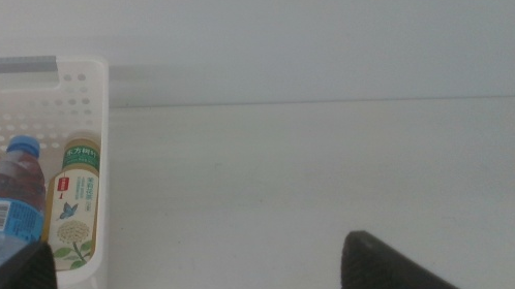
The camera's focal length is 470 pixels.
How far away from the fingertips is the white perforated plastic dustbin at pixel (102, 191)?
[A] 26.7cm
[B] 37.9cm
[A] 26.7cm
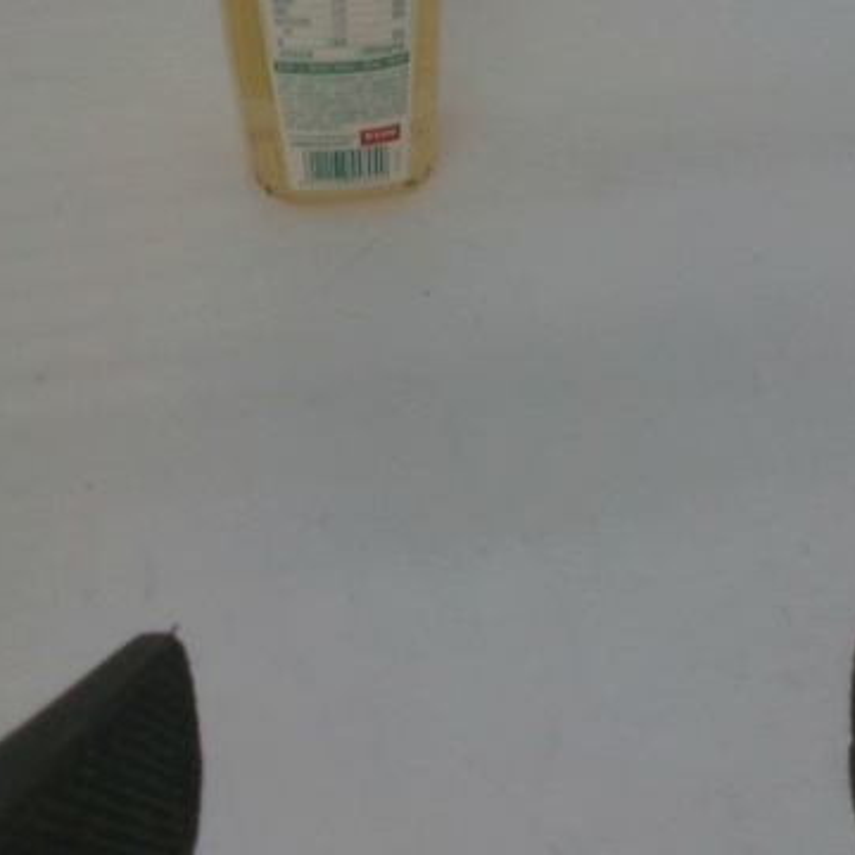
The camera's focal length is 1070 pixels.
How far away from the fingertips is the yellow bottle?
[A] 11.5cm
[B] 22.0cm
[B] 22.0cm
